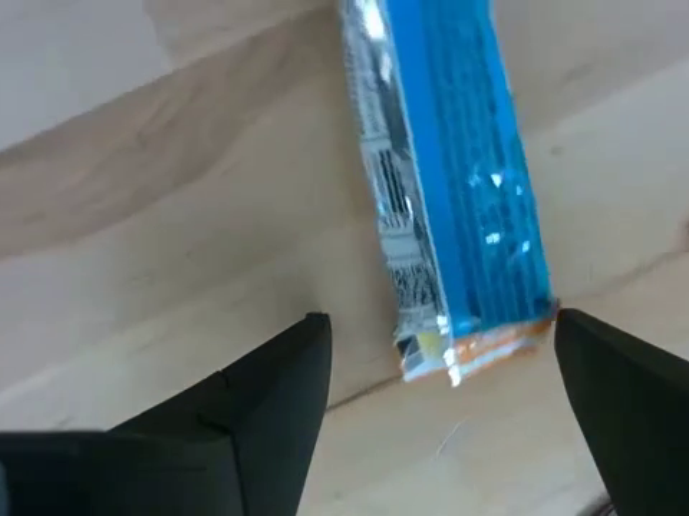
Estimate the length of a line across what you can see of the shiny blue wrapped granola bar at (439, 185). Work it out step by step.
True span ≈ 3.0 cm
Endpoints: (375, 197), (527, 169)
Span in the image = √((527 − 375)² + (197 − 169)²) = 155 px
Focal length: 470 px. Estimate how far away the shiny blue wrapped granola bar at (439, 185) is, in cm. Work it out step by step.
Distance = focal length × true span / span in the image = 470 × 3.0 / 155 = 9.1 cm
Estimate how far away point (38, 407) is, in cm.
10.3
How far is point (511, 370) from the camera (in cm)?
11.9
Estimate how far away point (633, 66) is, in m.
0.109
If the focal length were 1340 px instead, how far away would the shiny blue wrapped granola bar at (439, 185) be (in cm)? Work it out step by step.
Distance = focal length × true span / span in the image = 1340 × 3.0 / 155 = 25.9 cm
